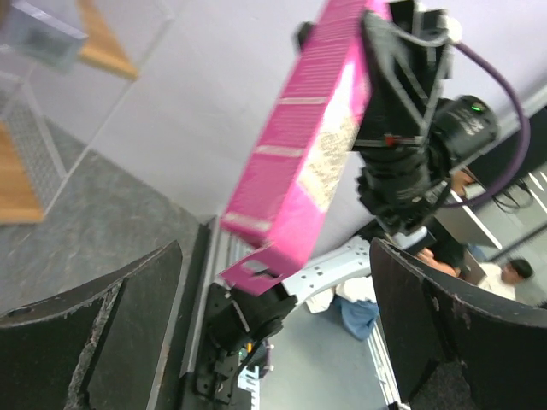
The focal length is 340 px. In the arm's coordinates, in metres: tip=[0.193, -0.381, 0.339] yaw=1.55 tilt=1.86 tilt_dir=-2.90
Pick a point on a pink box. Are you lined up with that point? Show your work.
Pink box: pixel (284, 194)
Going straight down, the gripper lands at: (274, 247)
Error right in the picture ≈ -0.016 m, after correcting for the viewing angle (in raw pixels, the point is right of the landing spot)
Error up in the picture ≈ -0.004 m
Picture right, in the arm's axes = (cos(yaw), sin(yaw)) = (cos(1.55), sin(1.55)) = (0.021, 1.000)
Picture up, in the arm's axes = (-sin(yaw), cos(yaw)) = (-1.000, 0.021)
Move = error right × picture right + error up × picture up = -0.016 × (0.021, 1.000) + (-0.004) × (-1.000, 0.021) = (0.004, -0.016) m
Goal = tip + move = (0.193, -0.381) + (0.004, -0.016) = (0.197, -0.397) m
Length of the move = √(0.004² + (-0.016)²) = 0.016 m
Lined up (within 0.02 m)? 0.016 < 0.02, so yes
